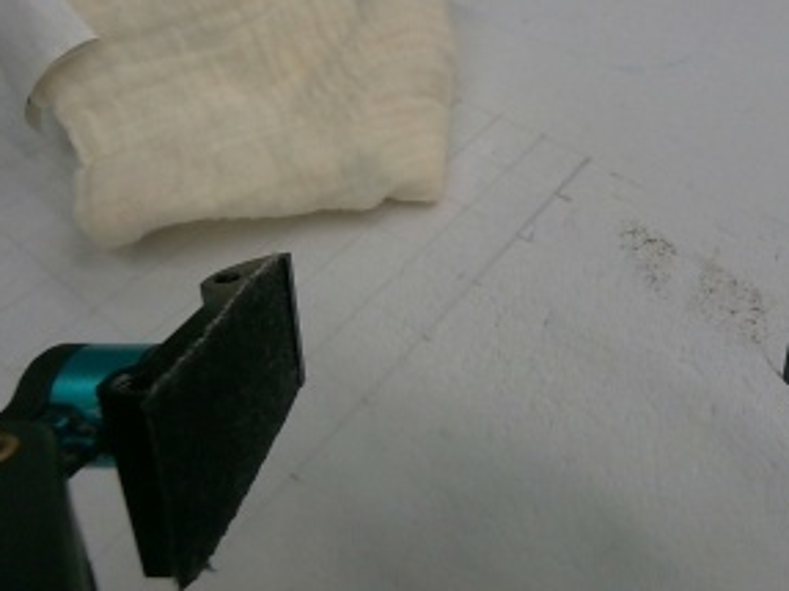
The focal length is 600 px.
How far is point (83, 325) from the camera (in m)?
0.16
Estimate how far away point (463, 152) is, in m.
0.21
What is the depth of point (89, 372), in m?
0.07
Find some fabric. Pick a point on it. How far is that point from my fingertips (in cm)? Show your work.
Where the fingertips would meet: at (527, 295), depth: about 11.2 cm
Fabric: at (251, 103), depth: about 20.1 cm
Forward = object depth - fingertip depth = 20.1 - 11.2 = 8.9 cm
Right of the fingertips: about -8.6 cm
Down from the fingertips: about -6.0 cm
Total distance = sqrt(forward^2 + right^2 + down^2) = sqrt(8.9^2 + (-8.6)^2 + (-6.0)^2) = 13.8 cm
